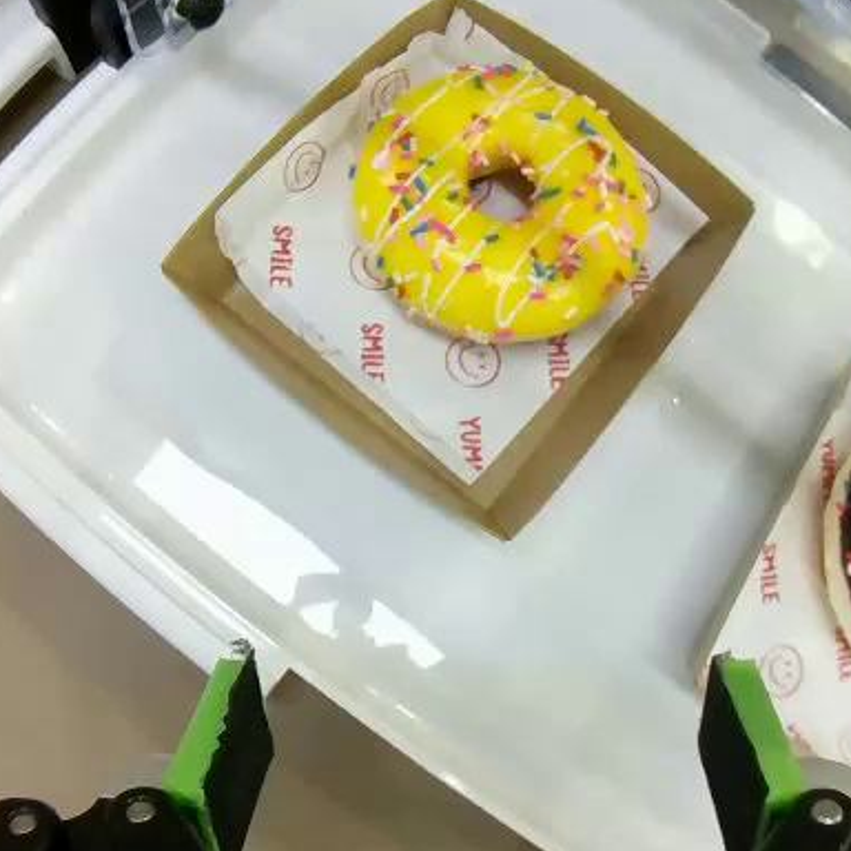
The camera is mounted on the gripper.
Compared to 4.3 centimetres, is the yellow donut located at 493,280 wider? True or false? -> true
